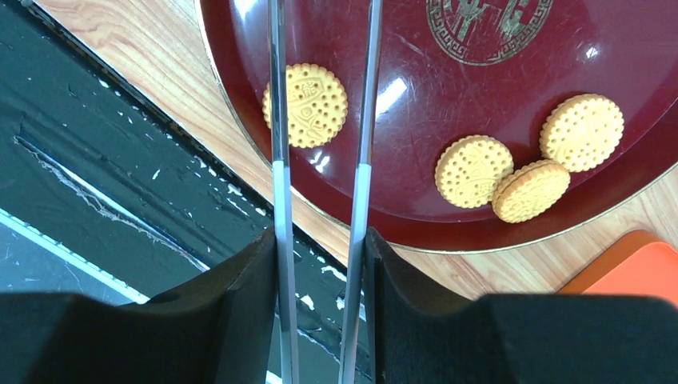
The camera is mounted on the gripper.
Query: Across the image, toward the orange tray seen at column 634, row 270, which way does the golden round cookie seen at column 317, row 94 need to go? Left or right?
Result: right
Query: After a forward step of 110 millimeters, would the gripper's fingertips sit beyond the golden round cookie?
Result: yep
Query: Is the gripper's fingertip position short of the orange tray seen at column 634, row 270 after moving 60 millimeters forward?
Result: nope
